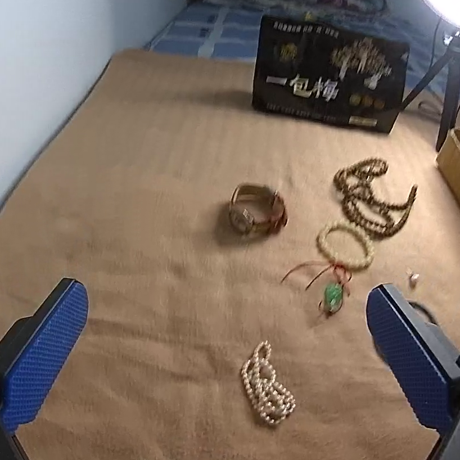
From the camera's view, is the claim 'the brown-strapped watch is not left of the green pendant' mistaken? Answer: yes
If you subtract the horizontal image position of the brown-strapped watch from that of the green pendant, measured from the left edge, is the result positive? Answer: yes
